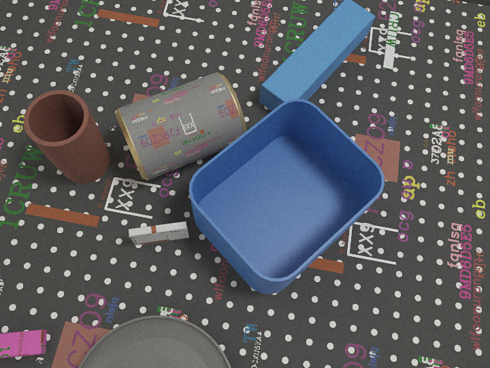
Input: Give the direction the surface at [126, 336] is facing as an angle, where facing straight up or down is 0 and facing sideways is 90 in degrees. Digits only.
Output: 22
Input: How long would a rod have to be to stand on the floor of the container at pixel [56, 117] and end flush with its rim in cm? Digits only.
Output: 9.1
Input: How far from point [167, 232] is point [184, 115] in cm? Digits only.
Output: 10.8
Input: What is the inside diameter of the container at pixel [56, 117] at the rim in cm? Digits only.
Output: 4.6
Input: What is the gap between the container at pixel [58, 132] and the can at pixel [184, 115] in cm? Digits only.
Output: 1.9
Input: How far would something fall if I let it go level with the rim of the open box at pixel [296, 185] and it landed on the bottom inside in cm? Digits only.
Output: 7.1
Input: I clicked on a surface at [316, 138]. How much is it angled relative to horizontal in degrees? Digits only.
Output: 90
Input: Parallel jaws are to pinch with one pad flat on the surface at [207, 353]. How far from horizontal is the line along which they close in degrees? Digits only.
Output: 68
